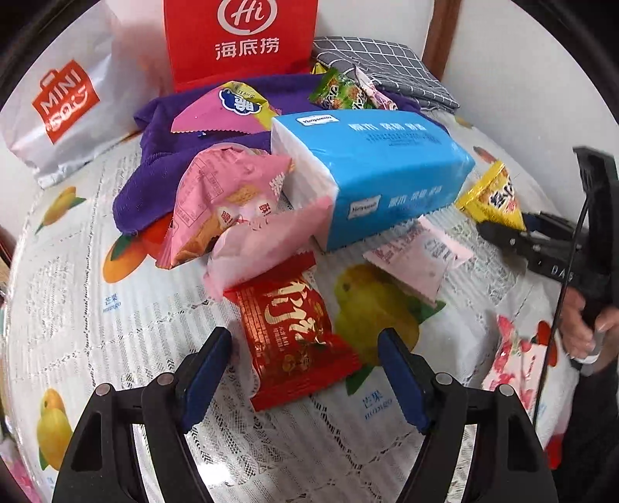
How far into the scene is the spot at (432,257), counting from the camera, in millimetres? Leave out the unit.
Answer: 136
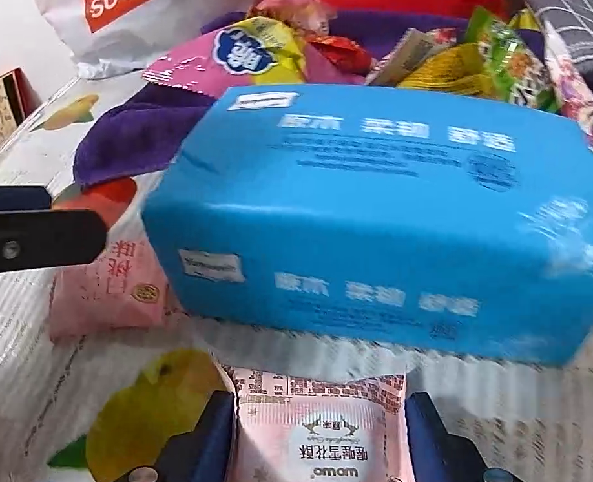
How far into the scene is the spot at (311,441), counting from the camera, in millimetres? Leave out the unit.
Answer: 96
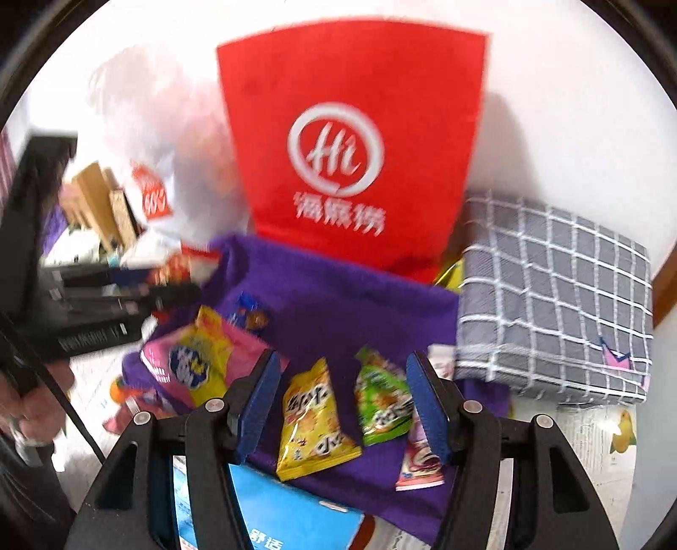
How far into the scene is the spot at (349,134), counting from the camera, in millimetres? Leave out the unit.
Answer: 181
